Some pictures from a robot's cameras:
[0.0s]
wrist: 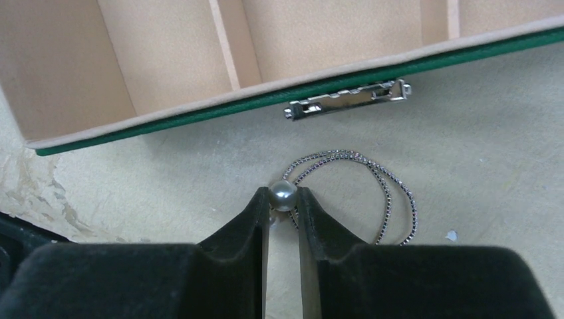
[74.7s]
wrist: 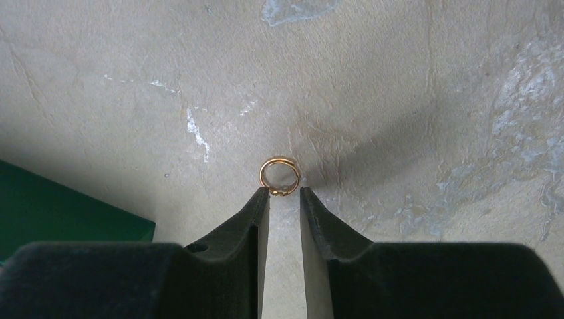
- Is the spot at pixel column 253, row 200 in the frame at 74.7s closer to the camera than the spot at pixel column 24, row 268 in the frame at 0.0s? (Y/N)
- N.
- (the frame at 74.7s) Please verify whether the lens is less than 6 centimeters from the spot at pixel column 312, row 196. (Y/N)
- N.
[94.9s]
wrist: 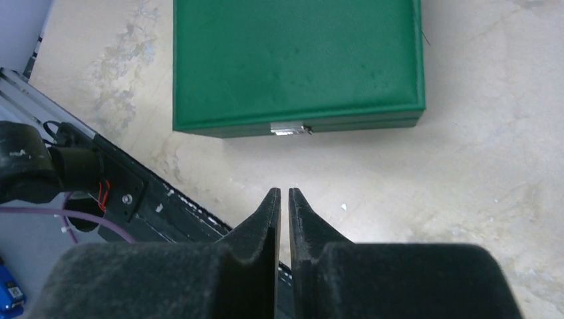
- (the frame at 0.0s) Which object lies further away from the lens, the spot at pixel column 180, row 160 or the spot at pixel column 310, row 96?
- The spot at pixel column 180, row 160.
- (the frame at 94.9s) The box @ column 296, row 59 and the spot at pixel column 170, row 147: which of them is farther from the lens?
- The spot at pixel column 170, row 147.
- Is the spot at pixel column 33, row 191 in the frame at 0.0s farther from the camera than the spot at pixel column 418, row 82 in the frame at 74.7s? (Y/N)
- Y.
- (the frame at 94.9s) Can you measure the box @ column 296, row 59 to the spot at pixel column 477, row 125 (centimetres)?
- 19 centimeters.
